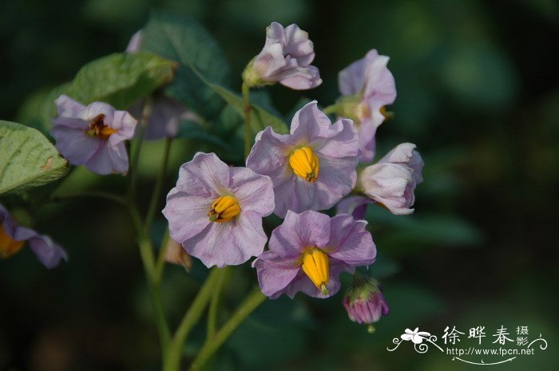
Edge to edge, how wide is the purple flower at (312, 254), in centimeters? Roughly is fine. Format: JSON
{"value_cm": 3}
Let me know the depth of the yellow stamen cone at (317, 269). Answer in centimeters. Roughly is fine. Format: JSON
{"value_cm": 27}
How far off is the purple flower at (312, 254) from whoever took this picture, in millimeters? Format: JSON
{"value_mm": 270}
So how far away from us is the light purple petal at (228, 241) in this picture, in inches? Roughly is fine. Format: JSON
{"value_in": 11}
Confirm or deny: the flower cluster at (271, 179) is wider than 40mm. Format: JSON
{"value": true}
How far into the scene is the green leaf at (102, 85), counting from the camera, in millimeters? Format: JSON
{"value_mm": 297}
